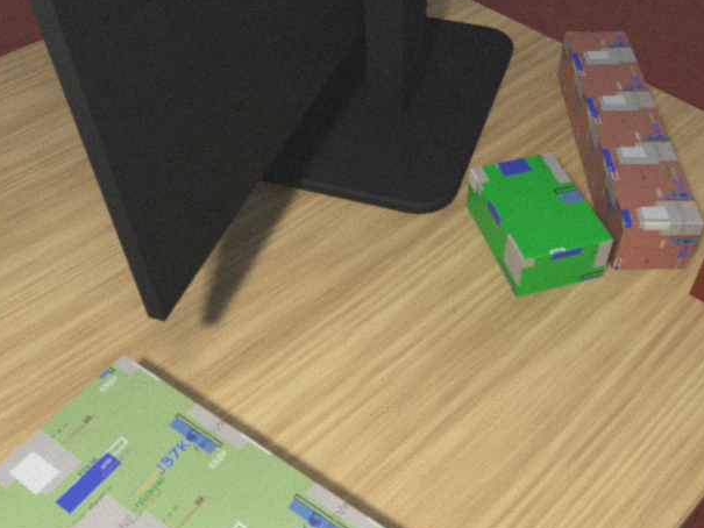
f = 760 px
3D dist the box located at x=537, y=223 to the monitor located at x=240, y=83 (inches) = 7.1
camera-nearest of the surface at x=298, y=483 and the box located at x=537, y=223 = surface at x=298, y=483
true distance the surface at x=411, y=365 to the surface at x=470, y=84 (inches) = 9.6
viewer distance to the monitor located at x=240, y=83 (inches) = 13.5
